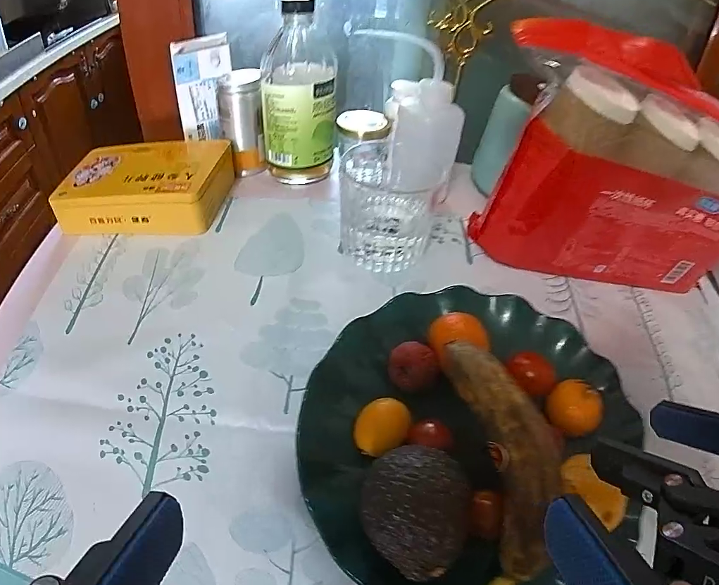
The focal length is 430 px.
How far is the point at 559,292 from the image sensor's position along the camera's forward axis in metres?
0.374

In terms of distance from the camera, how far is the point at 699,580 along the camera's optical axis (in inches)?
2.70

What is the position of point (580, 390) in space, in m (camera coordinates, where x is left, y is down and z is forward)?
(-0.150, 0.061, 0.261)

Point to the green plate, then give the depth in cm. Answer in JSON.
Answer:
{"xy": [320, 461], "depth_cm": 23.3}

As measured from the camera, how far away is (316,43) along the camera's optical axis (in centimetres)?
36.0

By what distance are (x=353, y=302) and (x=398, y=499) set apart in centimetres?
18.2

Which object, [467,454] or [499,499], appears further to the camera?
[467,454]

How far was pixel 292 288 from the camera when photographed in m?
0.350

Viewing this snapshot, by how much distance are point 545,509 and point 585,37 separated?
0.302m

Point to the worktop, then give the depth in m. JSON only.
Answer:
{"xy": [136, 348], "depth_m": 0.301}

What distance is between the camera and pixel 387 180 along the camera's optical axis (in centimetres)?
41.4

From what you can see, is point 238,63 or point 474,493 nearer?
point 474,493

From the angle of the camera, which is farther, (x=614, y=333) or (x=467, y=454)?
(x=614, y=333)

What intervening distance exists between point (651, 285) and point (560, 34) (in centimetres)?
28.5

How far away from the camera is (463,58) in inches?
17.39

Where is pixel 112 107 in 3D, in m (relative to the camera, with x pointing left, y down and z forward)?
(1.001, -0.818, 1.475)

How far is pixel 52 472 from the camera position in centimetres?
22.7

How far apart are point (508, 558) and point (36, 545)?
29.9 centimetres

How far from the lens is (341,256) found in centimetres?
37.9
